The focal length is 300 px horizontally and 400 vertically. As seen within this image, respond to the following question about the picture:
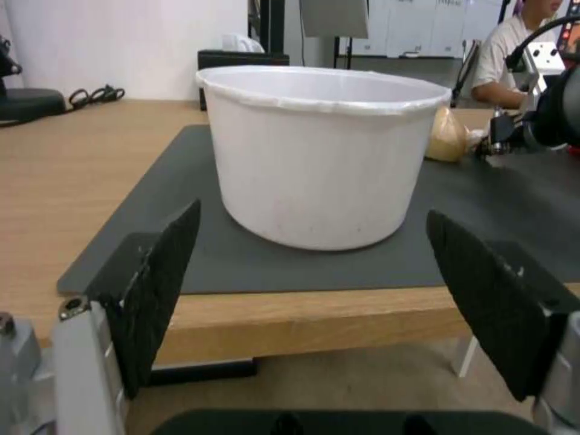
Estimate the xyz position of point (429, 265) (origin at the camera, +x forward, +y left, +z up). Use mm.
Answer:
(242, -117, -29)

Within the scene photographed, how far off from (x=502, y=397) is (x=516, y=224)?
1.068 m

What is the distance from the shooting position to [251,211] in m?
0.249

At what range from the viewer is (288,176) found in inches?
8.73

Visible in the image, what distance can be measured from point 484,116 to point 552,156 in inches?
13.24

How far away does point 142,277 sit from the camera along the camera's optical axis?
8.7cm

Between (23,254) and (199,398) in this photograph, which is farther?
(199,398)

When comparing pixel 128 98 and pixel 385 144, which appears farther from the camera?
pixel 128 98

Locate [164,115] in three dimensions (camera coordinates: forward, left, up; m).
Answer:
(0.640, 0.274, 0.171)

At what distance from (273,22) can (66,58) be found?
1.799ft

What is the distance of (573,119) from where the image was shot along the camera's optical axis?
31.1 centimetres

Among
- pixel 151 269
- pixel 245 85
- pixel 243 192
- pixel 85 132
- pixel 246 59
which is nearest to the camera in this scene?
pixel 151 269

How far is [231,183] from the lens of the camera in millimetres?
252

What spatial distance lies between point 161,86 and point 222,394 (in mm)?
783

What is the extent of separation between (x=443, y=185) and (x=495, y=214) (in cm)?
7.0

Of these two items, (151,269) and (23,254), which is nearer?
(151,269)

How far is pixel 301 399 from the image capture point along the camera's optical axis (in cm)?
103.8

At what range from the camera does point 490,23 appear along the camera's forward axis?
9.419ft

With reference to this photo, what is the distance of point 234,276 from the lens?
22.2 centimetres

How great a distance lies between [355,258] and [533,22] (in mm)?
2379

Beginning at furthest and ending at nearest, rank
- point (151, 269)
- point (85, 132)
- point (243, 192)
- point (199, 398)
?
point (199, 398)
point (85, 132)
point (243, 192)
point (151, 269)

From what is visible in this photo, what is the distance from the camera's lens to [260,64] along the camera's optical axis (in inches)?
26.18

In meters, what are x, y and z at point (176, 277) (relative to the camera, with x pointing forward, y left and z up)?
(0.109, 0.042, -0.016)
